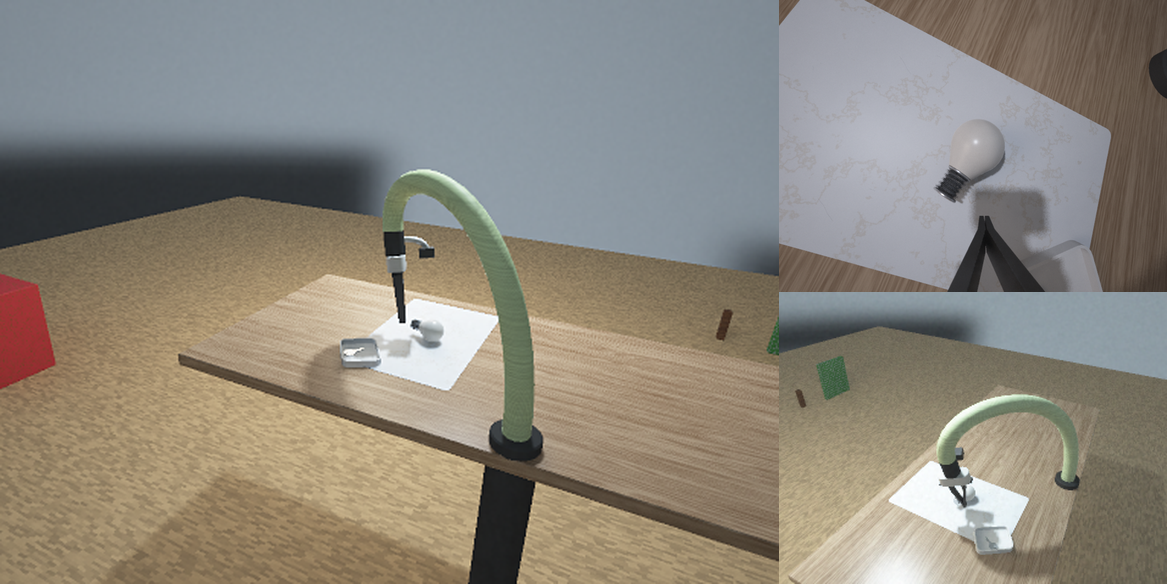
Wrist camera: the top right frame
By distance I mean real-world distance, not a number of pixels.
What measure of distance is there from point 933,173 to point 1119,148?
276 millimetres

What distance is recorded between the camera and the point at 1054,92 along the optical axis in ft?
0.789

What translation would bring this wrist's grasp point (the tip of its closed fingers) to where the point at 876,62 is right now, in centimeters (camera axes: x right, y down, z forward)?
(-11.7, -16.2, 4.0)

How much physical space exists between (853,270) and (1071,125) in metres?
0.300

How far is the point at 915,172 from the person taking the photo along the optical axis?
18.0cm

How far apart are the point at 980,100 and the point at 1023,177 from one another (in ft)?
0.356

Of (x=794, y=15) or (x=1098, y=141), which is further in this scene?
(x=1098, y=141)

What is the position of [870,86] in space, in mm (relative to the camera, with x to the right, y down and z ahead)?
(-110, -64, 182)

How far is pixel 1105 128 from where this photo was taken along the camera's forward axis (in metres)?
0.252

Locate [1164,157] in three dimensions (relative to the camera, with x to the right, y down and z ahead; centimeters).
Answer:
(31.3, 1.9, 27.4)

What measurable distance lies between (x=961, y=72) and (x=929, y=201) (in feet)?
0.512

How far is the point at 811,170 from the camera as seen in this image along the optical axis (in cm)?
15.9

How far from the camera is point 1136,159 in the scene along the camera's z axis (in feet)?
0.850

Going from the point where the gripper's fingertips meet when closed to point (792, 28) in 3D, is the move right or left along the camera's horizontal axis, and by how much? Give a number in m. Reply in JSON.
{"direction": "left", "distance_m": 0.195}

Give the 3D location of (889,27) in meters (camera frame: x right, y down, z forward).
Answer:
(-0.098, -0.138, 0.196)

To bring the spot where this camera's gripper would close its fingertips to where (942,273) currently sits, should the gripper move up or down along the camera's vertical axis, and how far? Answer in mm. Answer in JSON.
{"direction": "down", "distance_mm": 60}

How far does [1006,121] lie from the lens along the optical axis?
21.5cm

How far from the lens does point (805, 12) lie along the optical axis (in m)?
0.177

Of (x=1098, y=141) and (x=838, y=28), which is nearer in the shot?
(x=838, y=28)

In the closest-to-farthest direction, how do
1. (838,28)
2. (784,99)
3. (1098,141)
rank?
(784,99) → (838,28) → (1098,141)

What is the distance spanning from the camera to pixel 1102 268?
0.218m

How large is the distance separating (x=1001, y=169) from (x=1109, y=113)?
0.658ft

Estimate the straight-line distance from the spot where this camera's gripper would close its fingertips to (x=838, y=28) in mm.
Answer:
253

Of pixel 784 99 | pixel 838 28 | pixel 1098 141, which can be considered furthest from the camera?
pixel 1098 141

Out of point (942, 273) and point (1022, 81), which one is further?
point (1022, 81)

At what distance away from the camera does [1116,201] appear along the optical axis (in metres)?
0.239

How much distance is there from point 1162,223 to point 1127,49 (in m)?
0.284
